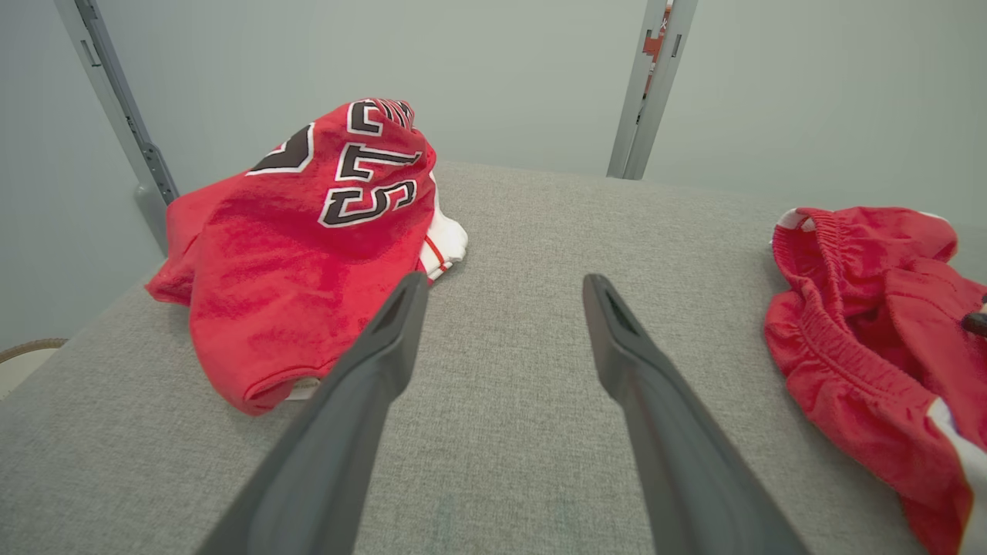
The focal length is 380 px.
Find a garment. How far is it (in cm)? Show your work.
Location: (299, 237)
Edge pixels: (189, 324), (433, 177)
Size in pixels = sqrt((433 - 189)^2 + (324 - 177)^2) = 285 px
True size: about 17.0 cm
Depth = focal length * true size / size in pixels = 380 * 17.0 / 285 = 22.7 cm
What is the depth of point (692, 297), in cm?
25.6
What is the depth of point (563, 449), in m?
0.18
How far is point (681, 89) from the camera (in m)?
0.65
